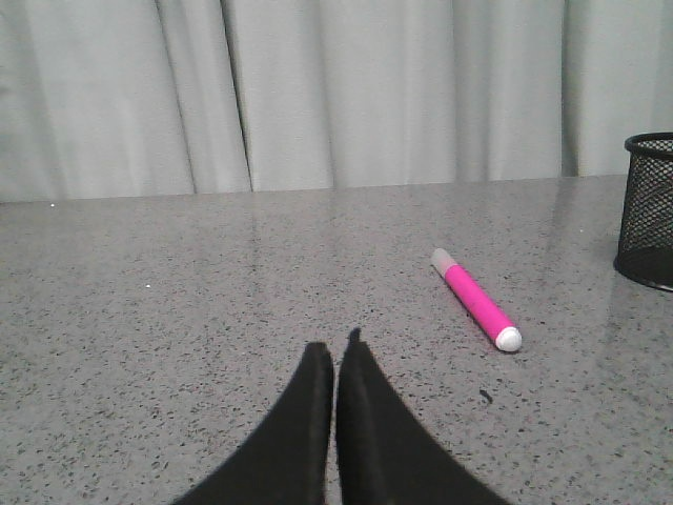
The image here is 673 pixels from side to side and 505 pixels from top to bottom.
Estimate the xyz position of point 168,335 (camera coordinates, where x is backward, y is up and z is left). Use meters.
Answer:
(-0.339, -0.067, 0.110)

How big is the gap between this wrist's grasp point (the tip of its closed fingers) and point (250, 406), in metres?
0.17

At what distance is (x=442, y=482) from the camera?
0.07 metres

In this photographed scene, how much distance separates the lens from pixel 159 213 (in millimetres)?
594

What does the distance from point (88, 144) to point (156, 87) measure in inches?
4.56

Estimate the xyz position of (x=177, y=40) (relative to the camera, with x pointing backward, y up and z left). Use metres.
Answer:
(-0.611, 0.223, 0.187)

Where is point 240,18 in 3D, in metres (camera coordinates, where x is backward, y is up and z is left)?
(-0.589, 0.240, 0.110)

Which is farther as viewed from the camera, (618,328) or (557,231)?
(557,231)

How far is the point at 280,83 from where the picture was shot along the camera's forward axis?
61.8 centimetres

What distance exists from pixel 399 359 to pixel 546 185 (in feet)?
1.38

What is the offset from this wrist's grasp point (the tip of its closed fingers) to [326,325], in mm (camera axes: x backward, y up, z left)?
(-223, -29, 7)

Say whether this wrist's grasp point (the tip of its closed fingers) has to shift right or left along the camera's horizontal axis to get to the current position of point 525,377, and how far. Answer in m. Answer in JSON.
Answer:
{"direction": "right", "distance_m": 0.101}

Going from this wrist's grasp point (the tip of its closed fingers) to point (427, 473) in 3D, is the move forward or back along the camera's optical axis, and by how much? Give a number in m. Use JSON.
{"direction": "back", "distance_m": 0.049}

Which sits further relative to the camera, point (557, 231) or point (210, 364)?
point (557, 231)

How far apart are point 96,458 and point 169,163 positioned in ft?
1.52

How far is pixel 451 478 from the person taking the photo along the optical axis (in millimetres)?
67

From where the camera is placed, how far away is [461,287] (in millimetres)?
358

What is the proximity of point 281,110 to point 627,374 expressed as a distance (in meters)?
0.47

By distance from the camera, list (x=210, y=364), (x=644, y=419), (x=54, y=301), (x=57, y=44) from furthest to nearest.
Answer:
1. (x=57, y=44)
2. (x=54, y=301)
3. (x=210, y=364)
4. (x=644, y=419)

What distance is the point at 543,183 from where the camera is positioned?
0.65 meters

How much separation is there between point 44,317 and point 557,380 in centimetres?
33.8

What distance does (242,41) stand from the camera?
597mm

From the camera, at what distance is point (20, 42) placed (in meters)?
0.60

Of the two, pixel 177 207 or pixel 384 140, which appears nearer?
pixel 177 207

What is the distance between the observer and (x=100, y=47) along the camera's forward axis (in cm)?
60.3

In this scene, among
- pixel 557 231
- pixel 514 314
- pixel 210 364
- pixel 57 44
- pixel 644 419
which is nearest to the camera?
pixel 644 419

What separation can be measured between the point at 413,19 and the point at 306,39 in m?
0.12
